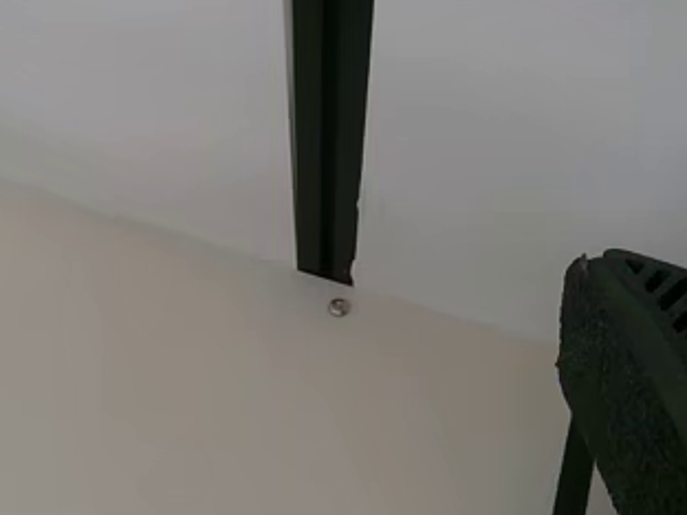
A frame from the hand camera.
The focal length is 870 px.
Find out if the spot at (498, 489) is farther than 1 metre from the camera no
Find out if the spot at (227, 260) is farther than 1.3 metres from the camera no
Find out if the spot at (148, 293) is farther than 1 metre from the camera no
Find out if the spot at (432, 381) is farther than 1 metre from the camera no
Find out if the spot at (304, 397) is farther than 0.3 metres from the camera yes
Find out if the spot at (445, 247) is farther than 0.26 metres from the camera yes
